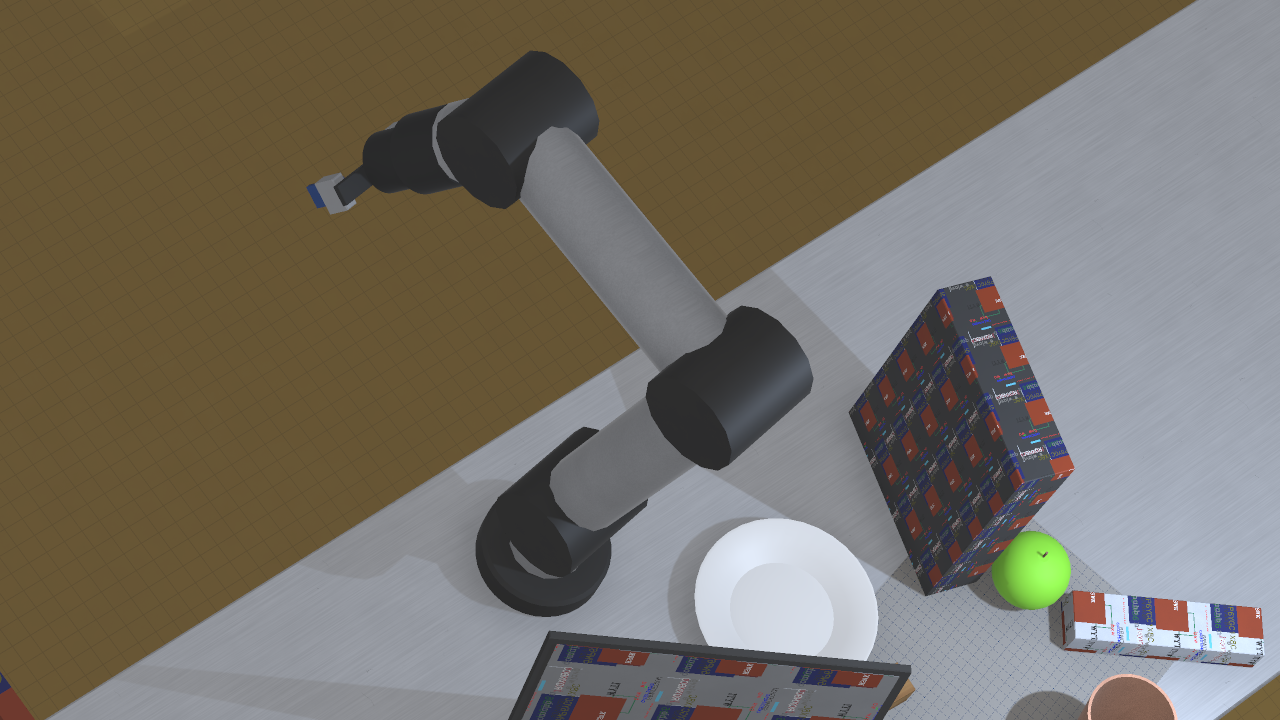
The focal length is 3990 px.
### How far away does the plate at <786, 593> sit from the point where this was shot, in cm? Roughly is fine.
388

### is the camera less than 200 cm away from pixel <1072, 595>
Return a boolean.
False

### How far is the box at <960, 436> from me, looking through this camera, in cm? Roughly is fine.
377

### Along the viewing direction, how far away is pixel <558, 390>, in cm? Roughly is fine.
472

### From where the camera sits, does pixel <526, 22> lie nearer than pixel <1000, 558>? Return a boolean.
False

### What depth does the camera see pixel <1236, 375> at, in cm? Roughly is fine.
412

